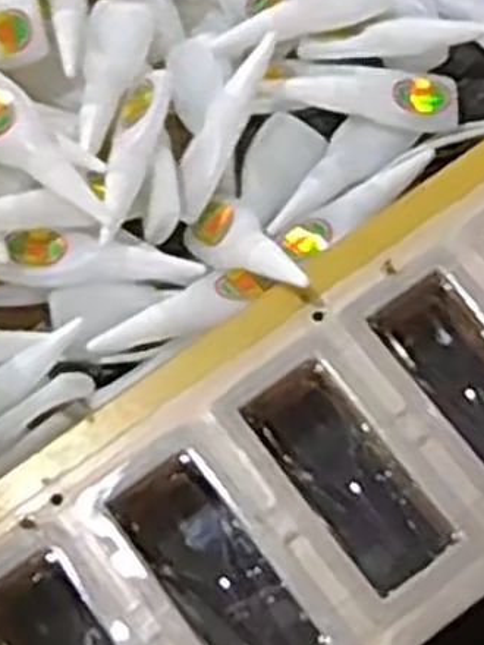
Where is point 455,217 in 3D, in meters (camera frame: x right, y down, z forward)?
(0.087, -0.043, 0.449)

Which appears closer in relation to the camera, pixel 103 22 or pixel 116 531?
pixel 116 531

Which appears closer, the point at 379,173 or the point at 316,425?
the point at 316,425

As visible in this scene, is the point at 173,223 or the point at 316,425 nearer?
the point at 316,425

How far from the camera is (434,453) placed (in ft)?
1.349

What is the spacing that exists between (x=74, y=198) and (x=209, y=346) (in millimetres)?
89

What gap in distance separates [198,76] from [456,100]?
0.117 m

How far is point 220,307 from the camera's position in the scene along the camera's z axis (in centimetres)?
45.7

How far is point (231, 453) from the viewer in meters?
0.421

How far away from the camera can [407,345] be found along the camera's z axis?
0.434 metres

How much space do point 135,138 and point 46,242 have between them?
0.060m

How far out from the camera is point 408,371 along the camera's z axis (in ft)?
1.407

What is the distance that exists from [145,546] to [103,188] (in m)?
0.155

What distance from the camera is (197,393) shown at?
1.418 feet

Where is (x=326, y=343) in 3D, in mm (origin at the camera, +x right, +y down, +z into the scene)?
(33, 9, 434)

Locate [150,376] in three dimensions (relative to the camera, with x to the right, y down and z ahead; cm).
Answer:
(-3.6, 2.2, 44.0)

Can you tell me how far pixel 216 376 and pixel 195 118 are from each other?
0.143 meters

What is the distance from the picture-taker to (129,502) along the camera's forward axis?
0.420 m

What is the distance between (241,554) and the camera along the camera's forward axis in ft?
1.337

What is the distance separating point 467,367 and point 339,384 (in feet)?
0.167

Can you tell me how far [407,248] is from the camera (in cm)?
44.8
